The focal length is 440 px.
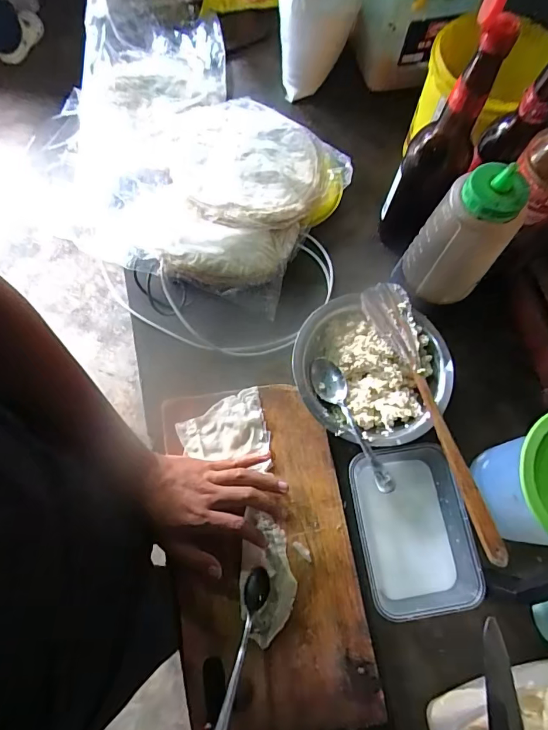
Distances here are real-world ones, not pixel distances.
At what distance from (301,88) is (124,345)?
3.218ft

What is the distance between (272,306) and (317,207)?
0.527 ft

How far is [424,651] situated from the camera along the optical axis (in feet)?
1.561

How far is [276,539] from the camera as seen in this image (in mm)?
492

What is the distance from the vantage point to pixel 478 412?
0.577 metres

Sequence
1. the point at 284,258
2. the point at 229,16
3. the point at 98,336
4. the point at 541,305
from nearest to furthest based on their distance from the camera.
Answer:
the point at 541,305
the point at 284,258
the point at 229,16
the point at 98,336

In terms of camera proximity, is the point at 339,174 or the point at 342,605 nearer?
the point at 342,605

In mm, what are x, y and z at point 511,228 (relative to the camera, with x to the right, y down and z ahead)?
(229, -132, 430)

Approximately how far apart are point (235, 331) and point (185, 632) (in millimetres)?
348

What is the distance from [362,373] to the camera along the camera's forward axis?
21.51 inches

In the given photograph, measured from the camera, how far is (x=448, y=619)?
48.6cm

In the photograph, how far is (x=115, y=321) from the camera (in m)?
1.464

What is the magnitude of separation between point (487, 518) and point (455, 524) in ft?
0.149

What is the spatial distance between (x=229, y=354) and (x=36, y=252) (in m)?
1.293

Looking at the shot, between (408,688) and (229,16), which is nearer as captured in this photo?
(408,688)

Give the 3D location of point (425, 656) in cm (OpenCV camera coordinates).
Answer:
(16.1, 31.1, 47.4)

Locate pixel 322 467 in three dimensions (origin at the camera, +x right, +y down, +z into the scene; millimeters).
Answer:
(56, 118, 511)

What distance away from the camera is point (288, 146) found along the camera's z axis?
65.0 cm

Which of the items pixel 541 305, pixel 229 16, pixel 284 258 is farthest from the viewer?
pixel 229 16

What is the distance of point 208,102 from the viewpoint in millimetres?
667

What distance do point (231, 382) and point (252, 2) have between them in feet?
2.200

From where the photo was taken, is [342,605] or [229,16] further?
[229,16]

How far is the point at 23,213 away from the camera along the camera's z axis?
1.570 metres
